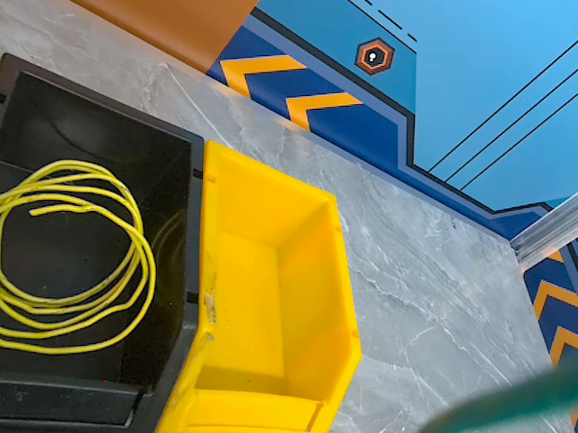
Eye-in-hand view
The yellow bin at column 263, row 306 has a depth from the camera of 0.46 m.
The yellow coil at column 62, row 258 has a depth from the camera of 0.39 m.
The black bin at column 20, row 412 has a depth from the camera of 0.30 m.
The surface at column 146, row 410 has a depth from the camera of 0.32 m.
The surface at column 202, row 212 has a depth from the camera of 0.37 m.
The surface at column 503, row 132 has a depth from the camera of 0.68 m.
